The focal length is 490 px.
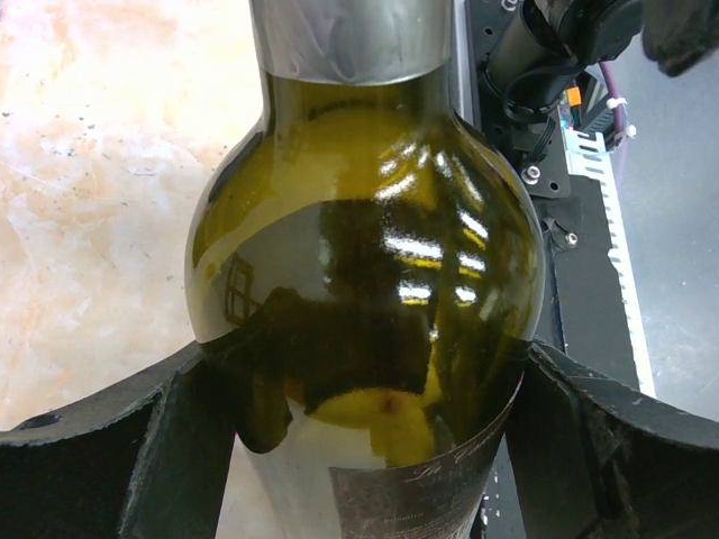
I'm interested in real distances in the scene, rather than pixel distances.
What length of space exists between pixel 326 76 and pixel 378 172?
0.051 ft

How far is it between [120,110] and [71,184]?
5.6 cm

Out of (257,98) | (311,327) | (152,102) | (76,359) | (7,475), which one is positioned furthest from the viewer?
(257,98)

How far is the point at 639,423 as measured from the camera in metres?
0.072

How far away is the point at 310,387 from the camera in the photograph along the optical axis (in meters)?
0.083

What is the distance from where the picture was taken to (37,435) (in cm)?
6.6

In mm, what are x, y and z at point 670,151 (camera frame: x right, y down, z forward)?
(265, -101, 404)

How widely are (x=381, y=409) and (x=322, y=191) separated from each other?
0.125ft

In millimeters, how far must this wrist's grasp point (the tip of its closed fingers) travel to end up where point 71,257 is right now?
188

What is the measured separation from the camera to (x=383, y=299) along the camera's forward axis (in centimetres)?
7.7

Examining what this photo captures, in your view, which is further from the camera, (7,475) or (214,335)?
(214,335)

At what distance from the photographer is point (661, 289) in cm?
34.3

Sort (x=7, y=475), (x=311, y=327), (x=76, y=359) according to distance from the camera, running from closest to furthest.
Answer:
(x=7, y=475)
(x=311, y=327)
(x=76, y=359)

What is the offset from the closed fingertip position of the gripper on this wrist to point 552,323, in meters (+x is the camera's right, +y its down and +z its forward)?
(0.121, 0.016, 0.162)

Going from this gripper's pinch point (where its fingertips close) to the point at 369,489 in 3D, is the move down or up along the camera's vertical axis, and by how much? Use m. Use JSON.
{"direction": "down", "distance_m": 0.024}

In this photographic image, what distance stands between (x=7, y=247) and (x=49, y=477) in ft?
0.795

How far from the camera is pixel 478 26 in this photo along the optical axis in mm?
386

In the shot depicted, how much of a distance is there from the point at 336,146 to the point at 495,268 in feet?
0.113

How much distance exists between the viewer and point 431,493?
0.325 feet

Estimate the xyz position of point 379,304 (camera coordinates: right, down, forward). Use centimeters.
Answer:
(0.3, 0.6, 7.7)

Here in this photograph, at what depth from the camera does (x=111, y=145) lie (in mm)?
283

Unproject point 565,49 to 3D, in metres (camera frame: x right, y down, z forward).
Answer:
(0.129, -0.138, 0.299)

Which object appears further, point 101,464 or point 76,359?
point 76,359

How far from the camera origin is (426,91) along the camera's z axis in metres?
0.072

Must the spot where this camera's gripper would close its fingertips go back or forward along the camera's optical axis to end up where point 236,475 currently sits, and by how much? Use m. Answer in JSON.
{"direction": "forward", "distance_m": 0.087}

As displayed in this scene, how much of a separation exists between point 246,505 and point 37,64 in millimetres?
278

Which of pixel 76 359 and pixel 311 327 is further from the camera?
pixel 76 359
